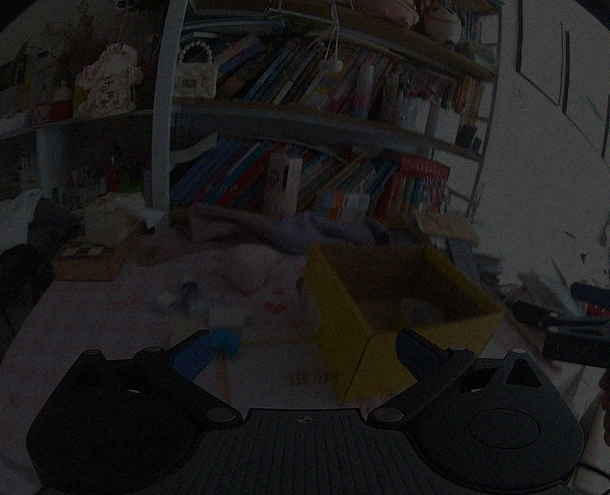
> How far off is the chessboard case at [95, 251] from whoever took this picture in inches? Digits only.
17.2
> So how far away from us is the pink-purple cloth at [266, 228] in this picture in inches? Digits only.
24.1
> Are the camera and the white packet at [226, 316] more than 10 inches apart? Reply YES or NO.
YES.
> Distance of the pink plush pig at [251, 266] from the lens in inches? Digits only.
18.7
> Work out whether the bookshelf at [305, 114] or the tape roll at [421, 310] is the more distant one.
bookshelf
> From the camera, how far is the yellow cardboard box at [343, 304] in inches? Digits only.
12.8
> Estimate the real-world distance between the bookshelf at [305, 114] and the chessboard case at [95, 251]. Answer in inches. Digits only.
22.0
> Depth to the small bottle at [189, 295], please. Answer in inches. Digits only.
16.3
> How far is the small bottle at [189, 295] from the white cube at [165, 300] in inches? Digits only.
1.6
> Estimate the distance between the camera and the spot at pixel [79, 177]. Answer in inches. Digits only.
25.0
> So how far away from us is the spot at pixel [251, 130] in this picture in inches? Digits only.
31.8
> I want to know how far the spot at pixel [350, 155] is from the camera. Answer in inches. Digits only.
31.3
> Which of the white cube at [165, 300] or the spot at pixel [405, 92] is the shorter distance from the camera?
white cube at [165, 300]
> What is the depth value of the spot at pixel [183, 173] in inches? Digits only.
26.8
